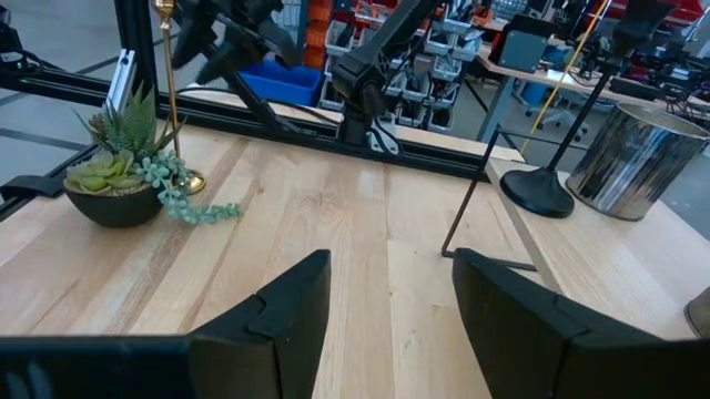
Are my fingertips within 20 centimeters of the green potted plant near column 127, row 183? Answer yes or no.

no

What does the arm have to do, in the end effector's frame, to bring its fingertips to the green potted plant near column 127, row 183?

left 24.7 centimeters, down 5.3 centimeters, forward 25.4 centimeters

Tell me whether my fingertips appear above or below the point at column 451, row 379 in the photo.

above

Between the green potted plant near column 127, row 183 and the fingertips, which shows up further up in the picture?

the green potted plant near column 127, row 183

